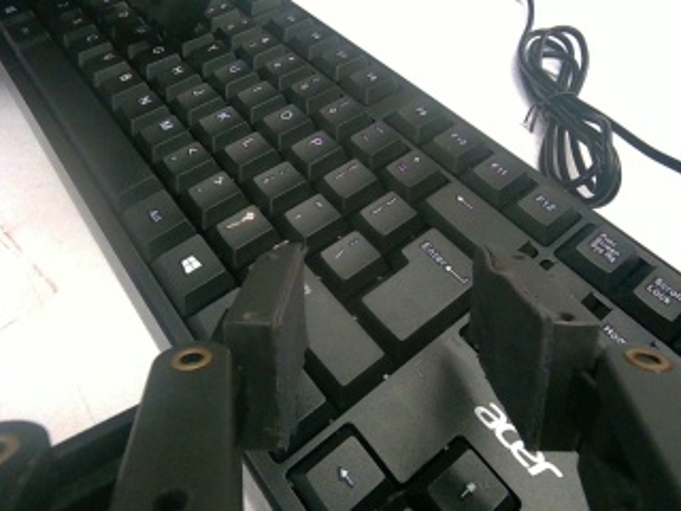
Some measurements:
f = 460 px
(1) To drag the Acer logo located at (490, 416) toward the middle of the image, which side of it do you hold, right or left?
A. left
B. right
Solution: A. left
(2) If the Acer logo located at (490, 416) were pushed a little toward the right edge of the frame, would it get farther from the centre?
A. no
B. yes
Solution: B. yes
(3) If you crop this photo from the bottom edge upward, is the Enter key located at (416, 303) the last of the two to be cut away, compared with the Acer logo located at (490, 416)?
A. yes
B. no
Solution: A. yes
